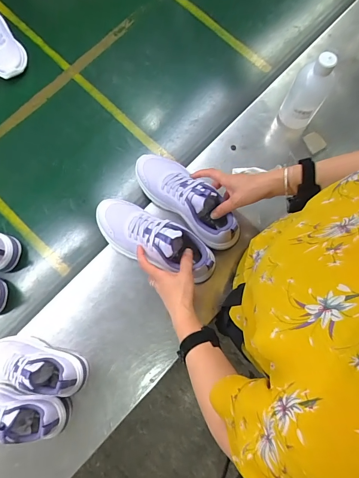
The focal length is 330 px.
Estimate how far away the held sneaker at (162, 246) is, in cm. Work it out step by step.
Edges: (96, 215), (214, 268)
Physical size parallel to the image plane ≈ 25.6 cm
Apparent size = √((214 − 96)² + (268 − 215)²) = 129 px
Distance from the camera = focal length × physical size / apparent size = 330 × 25.6 / 129 = 65.5 cm
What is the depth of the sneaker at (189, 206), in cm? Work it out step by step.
Edges: (137, 159), (238, 238)
Physical size parallel to the image plane ≈ 26.1 cm
Apparent size = √((238 − 137)² + (238 − 159)²) = 128 px
Distance from the camera = focal length × physical size / apparent size = 330 × 26.1 / 128 = 67.3 cm
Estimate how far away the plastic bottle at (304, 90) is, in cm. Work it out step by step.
Edges: (330, 51), (289, 128)
Physical size parallel to the image plane ≈ 19.1 cm
Apparent size = √((330 − 289)² + (128 − 51)²) = 87 px
Distance from the camera = focal length × physical size / apparent size = 330 × 19.1 / 87 = 72.4 cm
